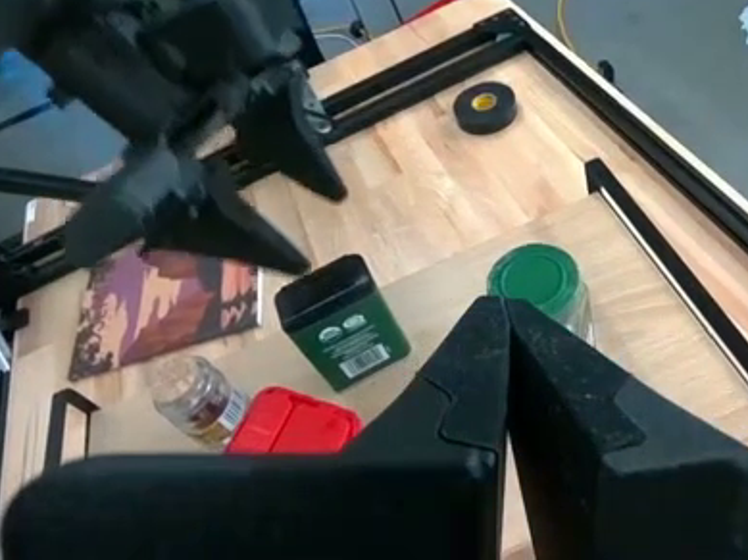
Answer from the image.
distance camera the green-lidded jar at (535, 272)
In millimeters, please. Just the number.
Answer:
301
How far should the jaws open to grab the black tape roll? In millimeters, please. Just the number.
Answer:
77
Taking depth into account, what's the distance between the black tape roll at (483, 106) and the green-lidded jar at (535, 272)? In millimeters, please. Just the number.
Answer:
490
